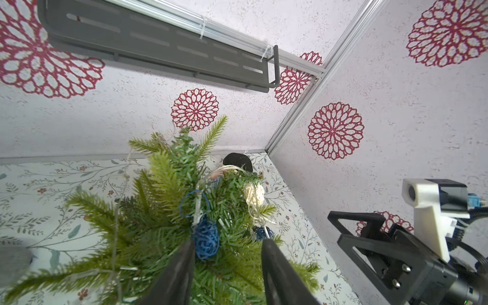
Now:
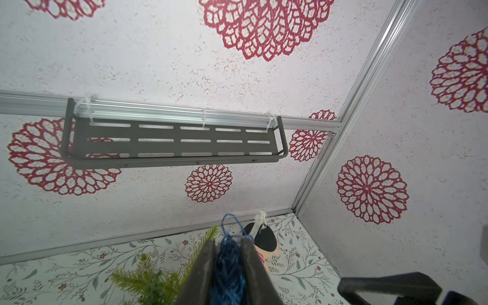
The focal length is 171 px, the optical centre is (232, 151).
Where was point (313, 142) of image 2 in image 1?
[297, 86]
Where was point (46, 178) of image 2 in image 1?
[5, 67]
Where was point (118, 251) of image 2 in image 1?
[99, 166]
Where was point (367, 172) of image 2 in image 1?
[336, 117]
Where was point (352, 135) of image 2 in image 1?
[332, 83]
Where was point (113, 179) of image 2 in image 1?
[92, 85]
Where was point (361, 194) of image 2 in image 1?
[326, 136]
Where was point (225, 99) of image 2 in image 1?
[225, 10]
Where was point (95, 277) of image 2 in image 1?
[78, 185]
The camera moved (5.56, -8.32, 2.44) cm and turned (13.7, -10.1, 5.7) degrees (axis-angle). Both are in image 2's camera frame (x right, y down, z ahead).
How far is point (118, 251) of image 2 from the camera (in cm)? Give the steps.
In image 1: (99, 166)
Lens distortion: small, but non-square pixels can throw off triangulation
Depth by eye ≈ 51.7 cm
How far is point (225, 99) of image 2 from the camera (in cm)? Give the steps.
In image 1: (225, 10)
Lens distortion: small, but non-square pixels can throw off triangulation
Depth by eye ≈ 44.2 cm
